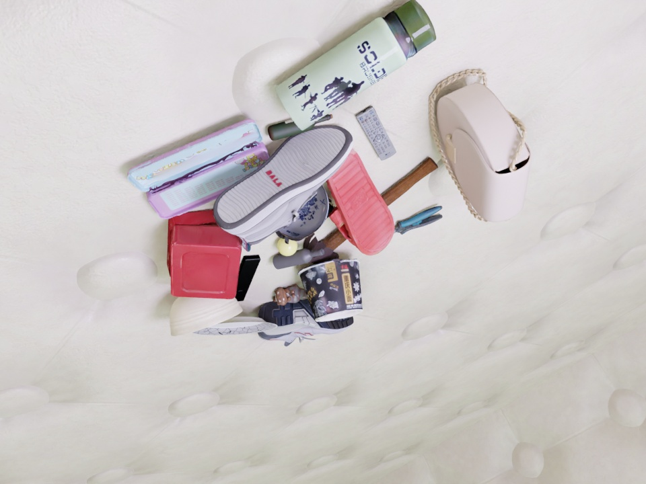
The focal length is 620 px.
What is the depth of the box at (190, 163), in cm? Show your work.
Edge pixels: (135, 186), (260, 132)
Real span ≈ 21.7 cm
Span in the image = √((260 − 135)² + (186 − 132)²) = 136 px
Distance from the camera = focal length × real span ÷ span in the image = 620 × 21.7 ÷ 136 = 98.9 cm
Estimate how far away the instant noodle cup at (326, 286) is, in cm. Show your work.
Edge pixels: (302, 286), (360, 286)
Real span ≈ 12.5 cm
Span in the image = 360 − 302 = 58 px
Distance from the camera = focal length × real span ÷ span in the image = 620 × 12.5 ÷ 58 = 133.6 cm
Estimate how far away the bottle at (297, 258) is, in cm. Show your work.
Edge pixels: (272, 260), (329, 248)
Real span ≈ 11.8 cm
Span in the image = √((329 − 272)² + (260 − 248)²) = 58 px
Distance from the camera = focal length × real span ÷ span in the image = 620 × 11.8 ÷ 58 = 126.1 cm
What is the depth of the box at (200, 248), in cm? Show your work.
Edge pixels: (205, 209), (205, 297)
Real span ≈ 15.9 cm
Span in the image = 297 − 209 = 88 px
Distance from the camera = focal length × real span ÷ span in the image = 620 × 15.9 ÷ 88 = 112.0 cm
